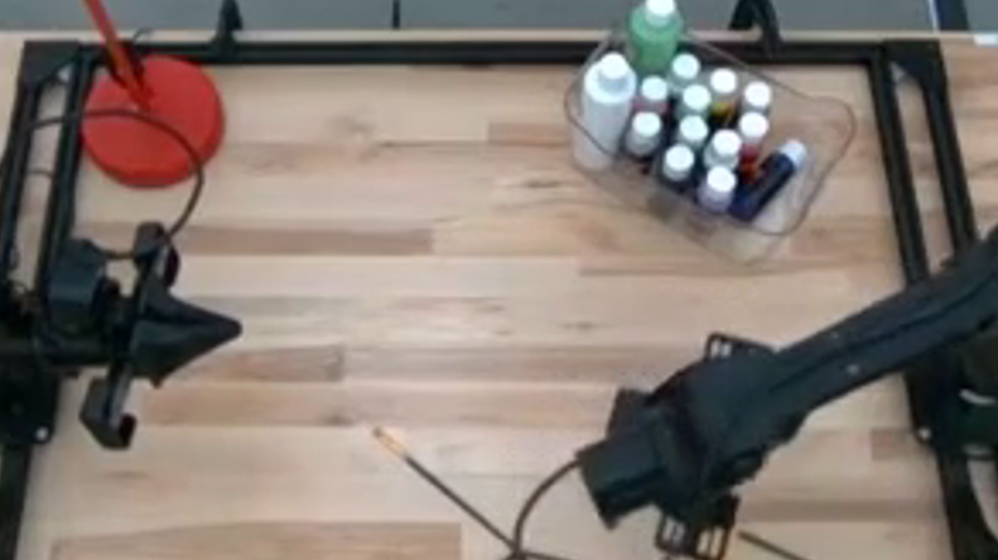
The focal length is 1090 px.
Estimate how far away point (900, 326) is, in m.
0.66
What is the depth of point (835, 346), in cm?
67.8
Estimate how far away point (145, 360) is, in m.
0.81
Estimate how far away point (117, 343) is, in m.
0.81
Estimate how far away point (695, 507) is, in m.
0.86
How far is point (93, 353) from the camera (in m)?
0.82
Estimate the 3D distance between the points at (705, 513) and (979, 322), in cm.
31.1
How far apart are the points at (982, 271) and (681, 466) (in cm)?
23.2
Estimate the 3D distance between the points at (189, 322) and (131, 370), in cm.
5.5
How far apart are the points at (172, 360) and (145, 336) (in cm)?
3.9
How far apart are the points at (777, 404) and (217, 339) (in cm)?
41.3
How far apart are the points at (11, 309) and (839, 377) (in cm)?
58.0
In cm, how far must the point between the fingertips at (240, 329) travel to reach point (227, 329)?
1.1
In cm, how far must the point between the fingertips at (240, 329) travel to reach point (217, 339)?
1.9
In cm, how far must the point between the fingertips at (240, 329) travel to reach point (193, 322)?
3.8
